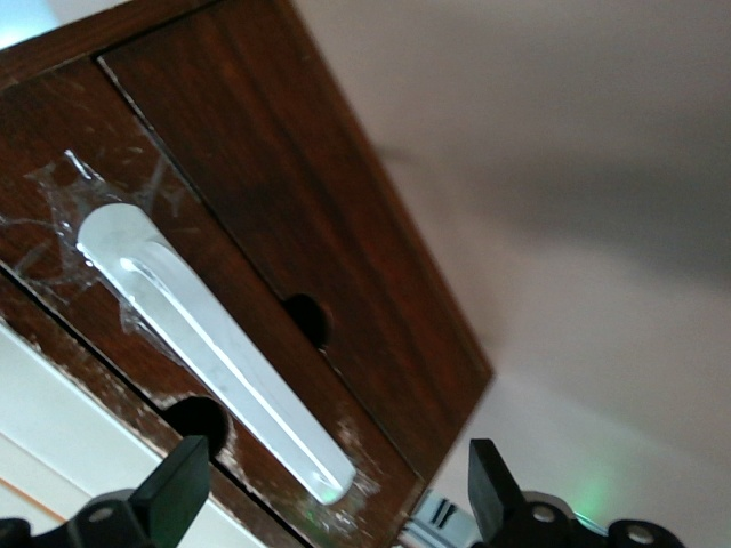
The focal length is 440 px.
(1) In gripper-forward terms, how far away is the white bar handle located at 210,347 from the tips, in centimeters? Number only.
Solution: 5.1
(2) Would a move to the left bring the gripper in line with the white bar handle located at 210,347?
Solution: yes
